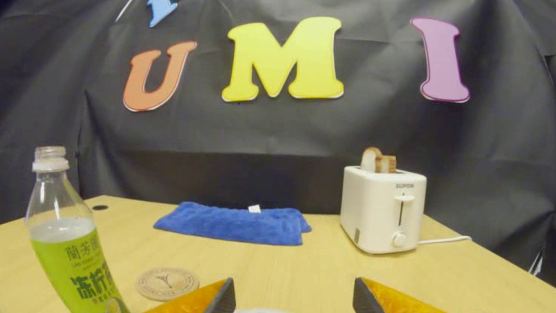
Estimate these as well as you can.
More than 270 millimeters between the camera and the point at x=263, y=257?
yes

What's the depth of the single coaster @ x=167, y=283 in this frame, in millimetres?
258 millimeters

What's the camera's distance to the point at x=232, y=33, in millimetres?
761 millimeters

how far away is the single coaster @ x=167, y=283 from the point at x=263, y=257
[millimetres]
175 millimeters

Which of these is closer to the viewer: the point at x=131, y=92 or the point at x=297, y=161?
the point at x=297, y=161

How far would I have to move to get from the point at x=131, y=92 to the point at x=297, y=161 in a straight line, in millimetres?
760 millimeters

